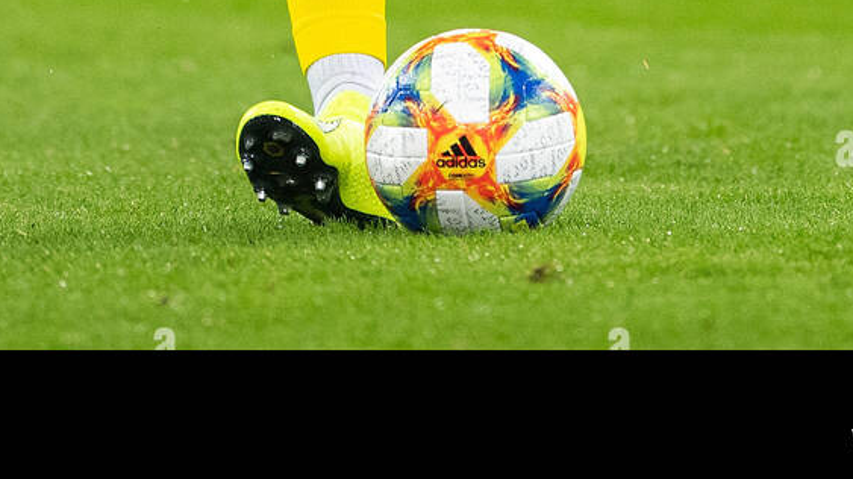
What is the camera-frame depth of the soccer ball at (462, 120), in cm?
750.0
